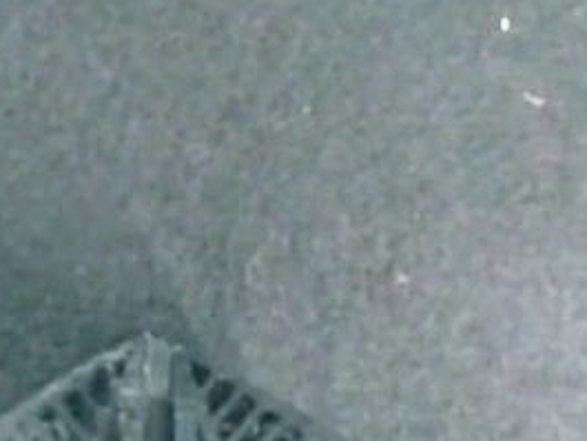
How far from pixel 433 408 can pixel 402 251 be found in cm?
2.3

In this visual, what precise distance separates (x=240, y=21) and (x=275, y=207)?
27mm

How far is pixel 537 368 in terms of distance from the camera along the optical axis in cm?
14.4

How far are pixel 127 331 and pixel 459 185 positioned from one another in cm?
5.2

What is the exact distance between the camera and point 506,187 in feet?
0.479

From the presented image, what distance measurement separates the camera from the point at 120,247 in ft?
0.458

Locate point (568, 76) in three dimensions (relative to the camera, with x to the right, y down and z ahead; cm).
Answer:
(4.0, -2.1, 14.8)

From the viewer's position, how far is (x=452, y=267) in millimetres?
144

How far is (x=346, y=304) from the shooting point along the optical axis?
142mm

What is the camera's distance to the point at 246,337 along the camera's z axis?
140 mm

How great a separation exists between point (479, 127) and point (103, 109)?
54 millimetres

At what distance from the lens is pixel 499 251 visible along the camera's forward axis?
145 mm

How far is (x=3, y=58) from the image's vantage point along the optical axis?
5.48 inches

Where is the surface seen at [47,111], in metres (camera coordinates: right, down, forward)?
(-0.035, -0.015, 0.140)

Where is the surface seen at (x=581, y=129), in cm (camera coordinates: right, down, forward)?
(4.2, -1.3, 14.8)

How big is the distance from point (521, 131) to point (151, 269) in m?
0.057

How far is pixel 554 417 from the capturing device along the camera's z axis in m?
0.145
